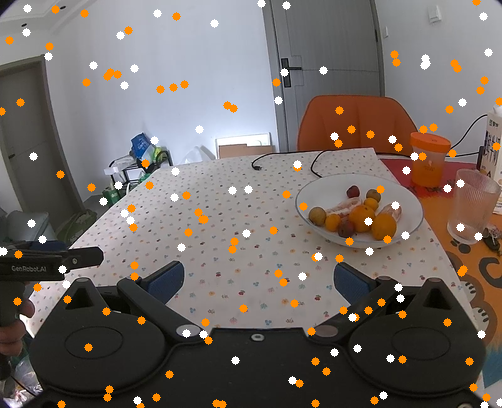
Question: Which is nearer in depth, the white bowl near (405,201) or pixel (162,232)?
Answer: The white bowl near (405,201)

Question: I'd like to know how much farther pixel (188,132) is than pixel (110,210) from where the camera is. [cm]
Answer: About 139.0 centimetres

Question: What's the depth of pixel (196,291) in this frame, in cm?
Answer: About 27.5 centimetres

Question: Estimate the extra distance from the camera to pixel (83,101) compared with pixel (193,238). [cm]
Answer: About 141.6 centimetres

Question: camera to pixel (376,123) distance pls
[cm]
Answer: About 76.4 centimetres

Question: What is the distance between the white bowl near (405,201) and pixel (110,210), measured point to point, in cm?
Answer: About 65.3 centimetres

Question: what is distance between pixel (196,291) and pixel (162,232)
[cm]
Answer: About 17.7 centimetres

